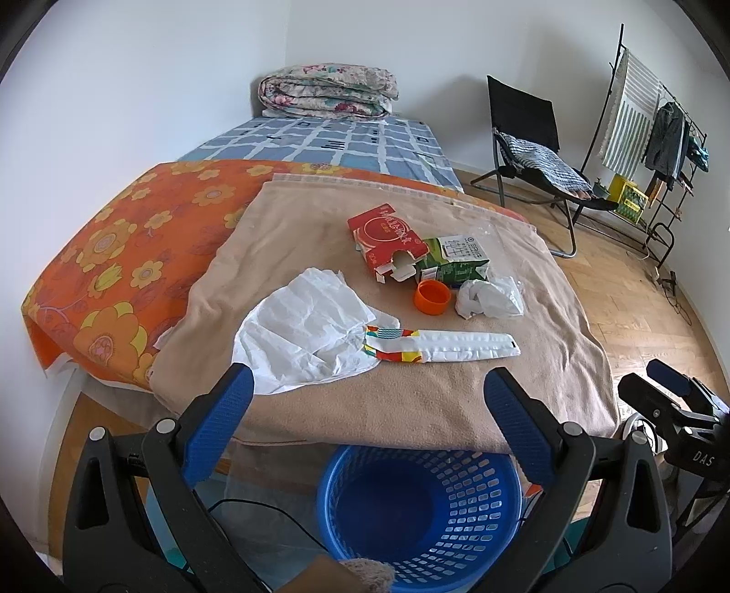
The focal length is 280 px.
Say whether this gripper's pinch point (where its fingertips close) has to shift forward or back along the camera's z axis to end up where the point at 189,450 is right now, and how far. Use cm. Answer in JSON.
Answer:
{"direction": "back", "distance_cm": 7.3}

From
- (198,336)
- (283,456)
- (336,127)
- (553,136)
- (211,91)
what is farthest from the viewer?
(553,136)

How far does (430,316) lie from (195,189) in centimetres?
59.6

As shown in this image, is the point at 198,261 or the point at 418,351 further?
the point at 198,261

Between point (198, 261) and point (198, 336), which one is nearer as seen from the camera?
point (198, 336)

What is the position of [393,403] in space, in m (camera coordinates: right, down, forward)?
(0.028, 0.120, 0.274)

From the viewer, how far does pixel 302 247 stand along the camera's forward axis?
419 mm

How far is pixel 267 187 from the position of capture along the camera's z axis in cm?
54.6

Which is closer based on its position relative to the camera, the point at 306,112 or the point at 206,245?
the point at 206,245

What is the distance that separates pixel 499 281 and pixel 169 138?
106.8cm

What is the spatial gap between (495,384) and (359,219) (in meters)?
0.378

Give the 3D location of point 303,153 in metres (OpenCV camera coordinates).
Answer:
(-0.209, -0.447, 0.839)

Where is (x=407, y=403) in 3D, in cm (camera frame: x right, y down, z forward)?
(4.3, 12.1, 27.6)

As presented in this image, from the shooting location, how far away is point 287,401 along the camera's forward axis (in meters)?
0.257

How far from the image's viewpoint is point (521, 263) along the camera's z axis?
1.602 feet

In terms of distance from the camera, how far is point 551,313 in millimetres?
407

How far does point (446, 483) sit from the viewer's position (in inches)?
15.74

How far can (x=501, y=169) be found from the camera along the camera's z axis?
47.31 inches

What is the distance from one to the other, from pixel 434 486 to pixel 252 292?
0.476 metres

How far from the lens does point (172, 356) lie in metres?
0.265

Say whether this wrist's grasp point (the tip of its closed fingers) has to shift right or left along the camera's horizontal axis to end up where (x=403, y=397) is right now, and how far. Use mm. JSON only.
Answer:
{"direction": "right", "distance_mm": 40}

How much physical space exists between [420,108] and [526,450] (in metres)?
2.016

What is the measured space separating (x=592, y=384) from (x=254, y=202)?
0.683 meters

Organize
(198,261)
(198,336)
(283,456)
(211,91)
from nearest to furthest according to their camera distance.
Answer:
(198,336) < (198,261) < (283,456) < (211,91)

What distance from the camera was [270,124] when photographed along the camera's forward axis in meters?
1.139

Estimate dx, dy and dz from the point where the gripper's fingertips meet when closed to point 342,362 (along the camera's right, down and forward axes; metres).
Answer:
(-0.024, 0.042, 0.150)

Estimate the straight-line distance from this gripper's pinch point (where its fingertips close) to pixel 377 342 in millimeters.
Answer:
183
